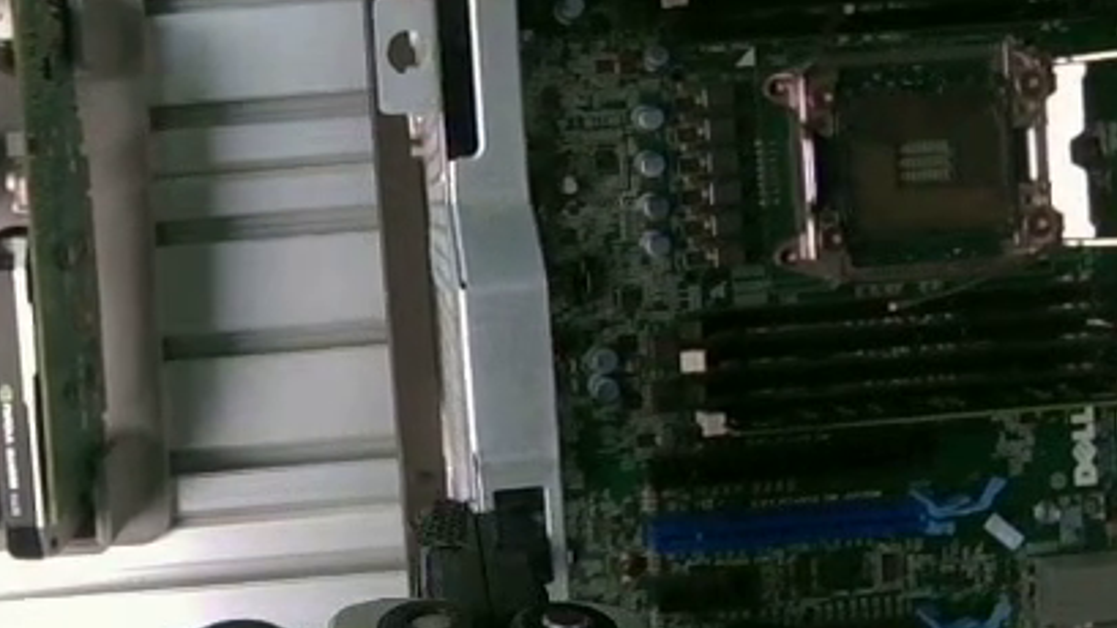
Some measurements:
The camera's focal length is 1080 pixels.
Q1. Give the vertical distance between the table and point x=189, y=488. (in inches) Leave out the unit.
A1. 0.0

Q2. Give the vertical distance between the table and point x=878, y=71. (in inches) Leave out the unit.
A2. 0.6

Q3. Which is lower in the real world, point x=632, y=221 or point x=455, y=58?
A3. point x=632, y=221

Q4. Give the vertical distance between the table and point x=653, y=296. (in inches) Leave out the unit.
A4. 0.6

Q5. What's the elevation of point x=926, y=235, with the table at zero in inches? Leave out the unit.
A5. 0.6

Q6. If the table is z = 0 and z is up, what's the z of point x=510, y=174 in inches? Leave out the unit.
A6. 5.9

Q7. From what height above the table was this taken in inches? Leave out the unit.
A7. 14.5

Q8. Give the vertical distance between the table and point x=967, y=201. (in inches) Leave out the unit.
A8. 0.6

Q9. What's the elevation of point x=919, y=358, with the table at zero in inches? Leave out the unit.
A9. 0.7

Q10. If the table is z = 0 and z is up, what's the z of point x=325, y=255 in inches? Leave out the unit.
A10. 0.0

